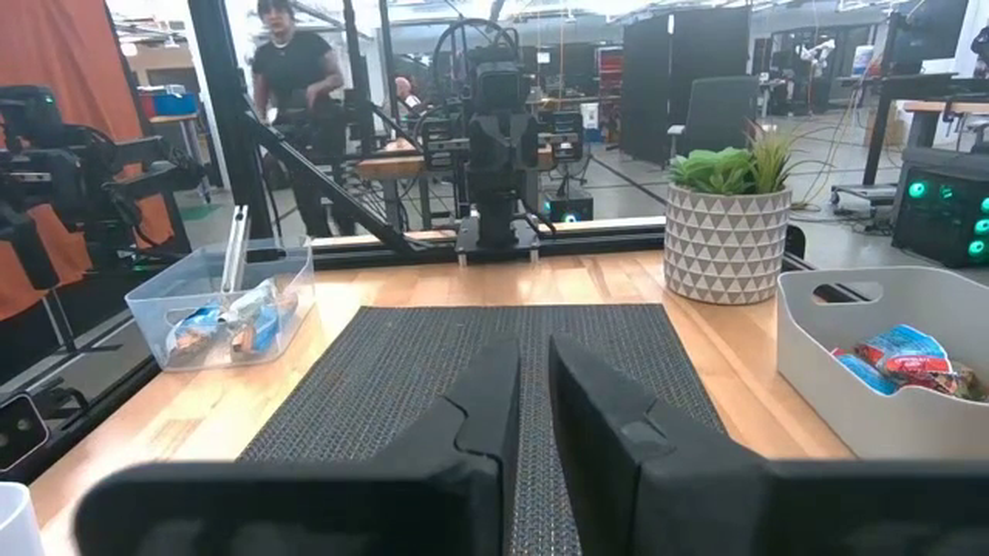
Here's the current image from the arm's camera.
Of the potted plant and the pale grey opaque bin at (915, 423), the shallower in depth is the pale grey opaque bin.
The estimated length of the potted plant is 174 mm.
